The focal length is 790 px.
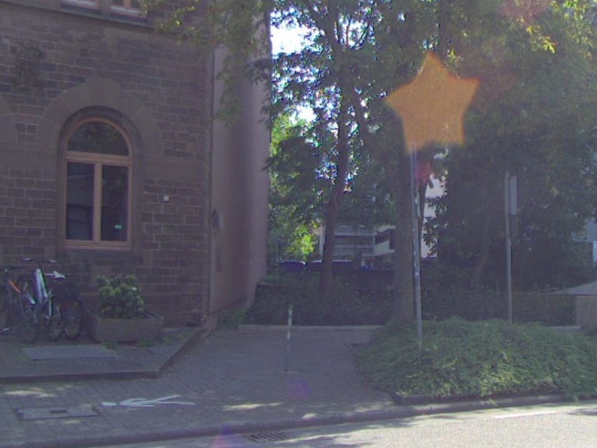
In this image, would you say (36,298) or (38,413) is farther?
(36,298)

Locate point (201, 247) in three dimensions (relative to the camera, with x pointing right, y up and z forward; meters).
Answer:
(-1.88, -0.45, 15.69)

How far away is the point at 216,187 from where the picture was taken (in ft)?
59.2

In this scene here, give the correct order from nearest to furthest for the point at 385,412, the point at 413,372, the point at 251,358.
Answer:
the point at 385,412 → the point at 413,372 → the point at 251,358

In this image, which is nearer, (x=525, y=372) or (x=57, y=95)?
(x=525, y=372)

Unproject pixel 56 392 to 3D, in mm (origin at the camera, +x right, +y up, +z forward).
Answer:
(-2748, -1865, 9191)

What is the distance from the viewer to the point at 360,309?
63.1 ft

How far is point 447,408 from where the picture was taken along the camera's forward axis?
9.21 metres

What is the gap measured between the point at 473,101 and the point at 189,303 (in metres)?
6.26

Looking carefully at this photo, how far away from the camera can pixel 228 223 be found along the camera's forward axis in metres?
21.4

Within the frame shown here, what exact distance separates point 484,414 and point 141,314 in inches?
236

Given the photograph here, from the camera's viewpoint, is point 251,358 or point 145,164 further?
point 145,164

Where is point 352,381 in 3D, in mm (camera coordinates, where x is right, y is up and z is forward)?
(713, -1981, 10212)

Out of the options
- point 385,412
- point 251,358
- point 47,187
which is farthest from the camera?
point 47,187

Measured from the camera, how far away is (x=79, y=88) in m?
14.2

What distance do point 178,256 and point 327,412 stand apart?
6.79 meters

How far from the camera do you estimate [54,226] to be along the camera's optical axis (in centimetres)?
1396

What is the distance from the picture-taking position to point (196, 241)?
1505cm

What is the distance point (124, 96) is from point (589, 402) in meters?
9.46

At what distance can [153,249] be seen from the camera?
48.1 feet

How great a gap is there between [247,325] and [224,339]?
278cm

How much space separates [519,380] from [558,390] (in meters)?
0.59

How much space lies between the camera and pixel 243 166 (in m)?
27.6
